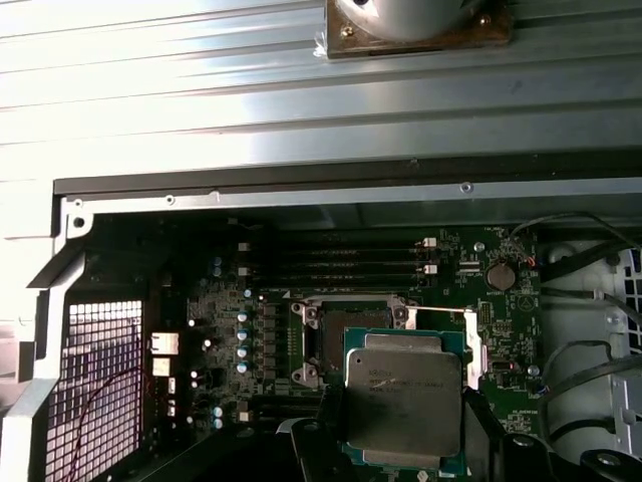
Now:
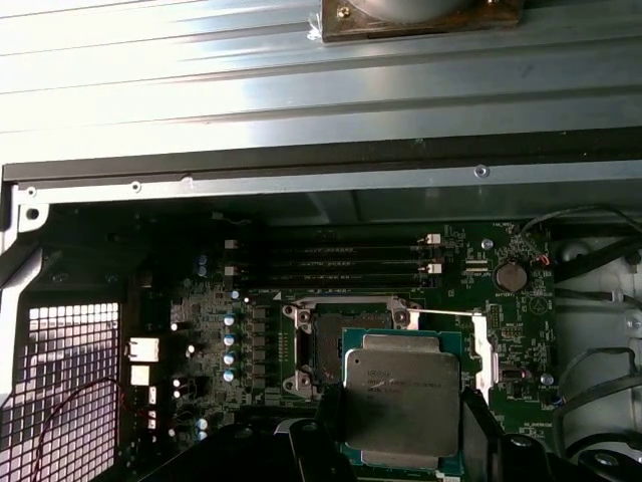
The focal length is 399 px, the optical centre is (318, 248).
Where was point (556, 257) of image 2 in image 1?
[542, 259]
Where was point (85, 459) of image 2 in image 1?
[115, 441]
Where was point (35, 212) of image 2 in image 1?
[81, 221]
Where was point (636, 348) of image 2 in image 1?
[614, 342]
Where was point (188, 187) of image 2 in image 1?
[214, 200]
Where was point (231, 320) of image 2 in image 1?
[244, 317]
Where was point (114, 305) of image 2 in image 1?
[138, 303]
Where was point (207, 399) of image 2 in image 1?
[221, 389]
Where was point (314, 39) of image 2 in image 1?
[320, 56]
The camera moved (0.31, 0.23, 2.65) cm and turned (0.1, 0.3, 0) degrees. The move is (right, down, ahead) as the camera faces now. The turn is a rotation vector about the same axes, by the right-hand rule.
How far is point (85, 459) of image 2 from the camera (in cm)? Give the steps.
In image 1: (115, 441)
Lens distortion: small
Without the rotation = (115, 441) rotated by (-0.1, -0.3, 0) degrees = (112, 442)
Shift in x = 112 − 85 = 27 px
Pixels from centre = 112 − 318 = -206 px
Depth = (focal length × move right − pixels from centre × move ahead) ÷ shift = (399 × 0.31 − (-206) × 2.65) ÷ 27 = (123.69 − (-545.9)) ÷ 27 = 669.59 ÷ 27 = 24.8 cm
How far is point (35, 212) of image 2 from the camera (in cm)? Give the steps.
In image 1: (81, 221)
Lens distortion: small
Without the rotation = (81, 221) rotated by (-0.1, -0.3, 0) degrees = (78, 222)
Shift in x = 78 − 35 = 43 px
Pixels from centre = 78 − 318 = -240 px
Depth = (focal length × move right − pixels from centre × move ahead) ÷ shift = (399 × 0.31 − (-240) × 2.65) ÷ 43 = (123.69 − (-636)) ÷ 43 = 759.69 ÷ 43 = 17.7 cm
